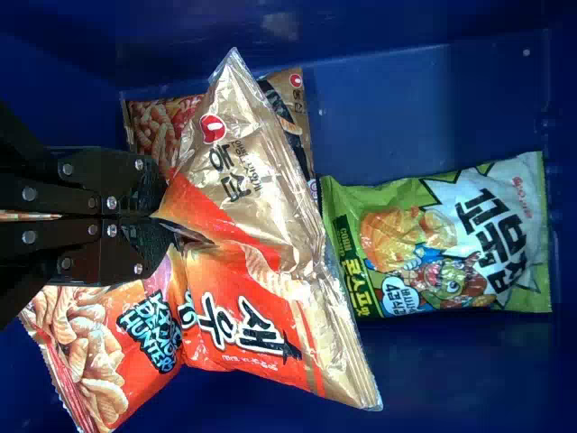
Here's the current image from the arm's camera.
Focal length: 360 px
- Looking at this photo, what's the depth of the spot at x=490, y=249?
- I'd estimate 21.2 cm.
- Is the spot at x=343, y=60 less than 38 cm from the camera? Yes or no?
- Yes.
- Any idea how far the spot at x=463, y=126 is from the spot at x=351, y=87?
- It comes to 7.7 cm.
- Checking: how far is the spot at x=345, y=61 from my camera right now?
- I'd estimate 23.5 cm.
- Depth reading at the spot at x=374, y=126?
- Roughly 23.5 cm.
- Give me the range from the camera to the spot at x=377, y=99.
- The camera is 23.3 cm from the spot at x=377, y=99.
